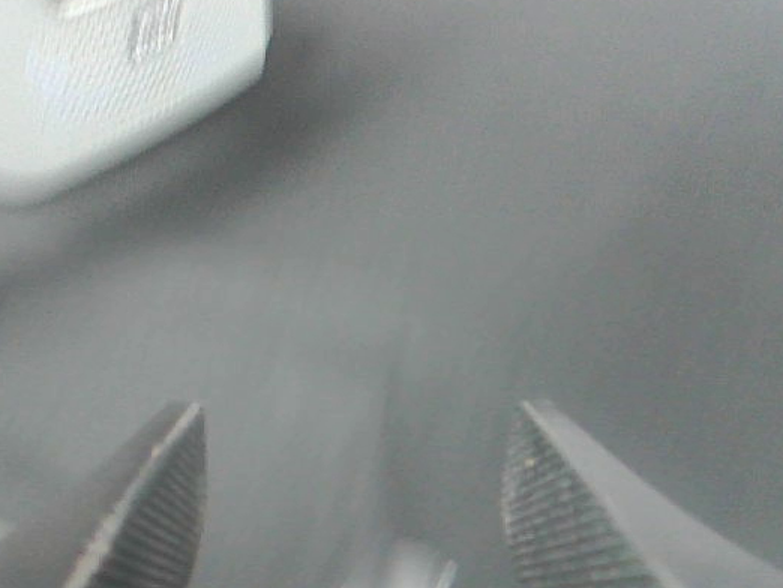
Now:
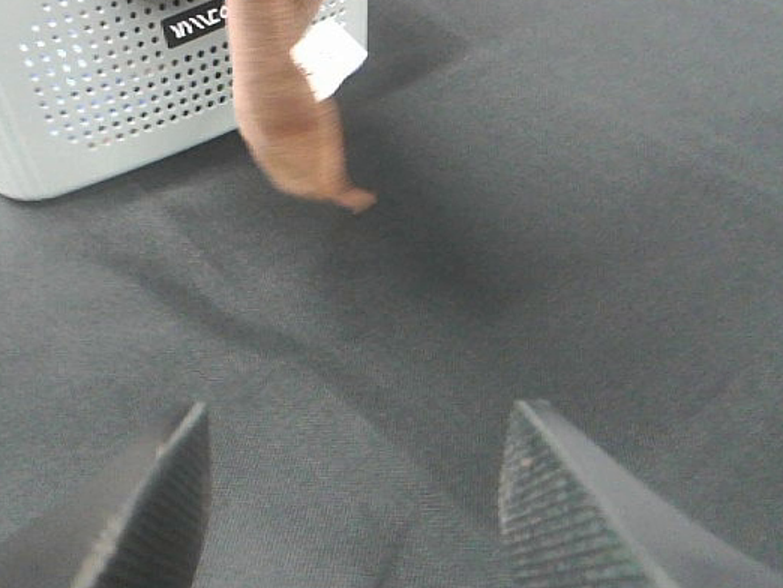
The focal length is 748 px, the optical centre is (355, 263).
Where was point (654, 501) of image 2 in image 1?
on the gripper
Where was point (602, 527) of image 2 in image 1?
on the gripper
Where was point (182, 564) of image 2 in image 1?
on the gripper
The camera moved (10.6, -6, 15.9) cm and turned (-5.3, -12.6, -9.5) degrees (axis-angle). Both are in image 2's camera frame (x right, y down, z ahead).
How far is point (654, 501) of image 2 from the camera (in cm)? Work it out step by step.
Match in image 1: it moves with the camera, so can't triangulate
Depth by eye ≈ 8.6 cm
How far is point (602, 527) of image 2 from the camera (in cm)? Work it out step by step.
Match in image 1: it moves with the camera, so can't triangulate
Depth by eye ≈ 8.1 cm
